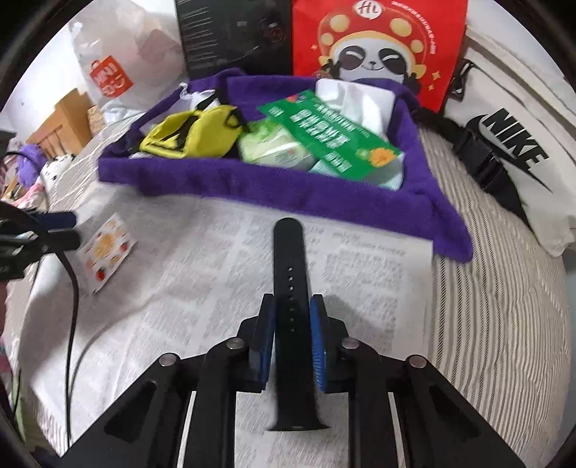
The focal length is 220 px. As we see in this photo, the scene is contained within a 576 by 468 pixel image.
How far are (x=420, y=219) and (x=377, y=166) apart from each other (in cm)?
4.6

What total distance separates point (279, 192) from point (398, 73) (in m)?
0.254

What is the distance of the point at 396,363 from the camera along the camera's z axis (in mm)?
71

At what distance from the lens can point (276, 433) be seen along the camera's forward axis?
8.5cm

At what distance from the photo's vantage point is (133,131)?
7.81 inches

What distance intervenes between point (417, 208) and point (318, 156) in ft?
0.251

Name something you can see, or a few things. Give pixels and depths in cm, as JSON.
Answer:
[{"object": "watch strap", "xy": [291, 288], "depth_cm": 12.7}]

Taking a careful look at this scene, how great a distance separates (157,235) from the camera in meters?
0.151

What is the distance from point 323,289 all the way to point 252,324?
50 mm

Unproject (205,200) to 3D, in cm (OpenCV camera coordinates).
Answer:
(-7.0, -3.6, 16.6)

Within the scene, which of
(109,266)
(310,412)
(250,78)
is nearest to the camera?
(310,412)

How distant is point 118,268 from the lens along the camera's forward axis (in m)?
0.137

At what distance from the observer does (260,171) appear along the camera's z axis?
136 millimetres

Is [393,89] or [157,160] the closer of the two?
[157,160]

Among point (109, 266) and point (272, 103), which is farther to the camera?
point (272, 103)

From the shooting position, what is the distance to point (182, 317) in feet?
0.389

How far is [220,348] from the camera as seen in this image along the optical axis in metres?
0.073

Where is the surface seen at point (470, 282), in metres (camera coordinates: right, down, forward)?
(0.136, 0.029, 0.127)
